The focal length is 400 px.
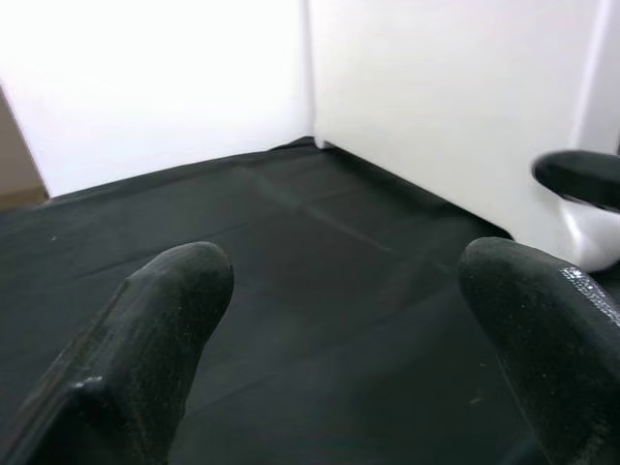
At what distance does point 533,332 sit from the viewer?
74 millimetres

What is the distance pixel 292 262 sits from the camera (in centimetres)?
35.9

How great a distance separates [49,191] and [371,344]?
1.853 feet

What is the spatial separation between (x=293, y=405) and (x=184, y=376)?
0.499 ft

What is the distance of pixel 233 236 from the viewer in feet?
1.39

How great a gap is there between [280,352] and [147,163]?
493mm

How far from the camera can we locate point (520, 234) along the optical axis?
12.11 inches

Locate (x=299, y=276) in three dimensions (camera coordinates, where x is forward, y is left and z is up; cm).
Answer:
(33.4, 1.0, -3.9)

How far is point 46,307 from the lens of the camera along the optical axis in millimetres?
329

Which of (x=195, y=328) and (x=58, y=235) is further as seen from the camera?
(x=58, y=235)

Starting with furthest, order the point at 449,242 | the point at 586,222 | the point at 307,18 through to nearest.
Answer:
the point at 307,18, the point at 449,242, the point at 586,222

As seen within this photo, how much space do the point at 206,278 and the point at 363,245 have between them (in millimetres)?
294

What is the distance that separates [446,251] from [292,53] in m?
0.48

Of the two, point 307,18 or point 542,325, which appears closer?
point 542,325

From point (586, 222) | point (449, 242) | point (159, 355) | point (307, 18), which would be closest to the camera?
point (159, 355)

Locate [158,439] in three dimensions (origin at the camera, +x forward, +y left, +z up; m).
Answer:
(0.067, 0.026, -0.036)

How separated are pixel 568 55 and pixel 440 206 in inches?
7.70

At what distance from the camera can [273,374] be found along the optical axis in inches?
9.19

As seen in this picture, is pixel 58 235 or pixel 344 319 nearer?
pixel 344 319

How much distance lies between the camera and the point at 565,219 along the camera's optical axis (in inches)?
10.45

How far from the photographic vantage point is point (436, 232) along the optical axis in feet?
1.25

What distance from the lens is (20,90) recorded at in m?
0.54

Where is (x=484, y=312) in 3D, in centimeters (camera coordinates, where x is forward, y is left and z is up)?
(9.0, -4.0, -1.9)
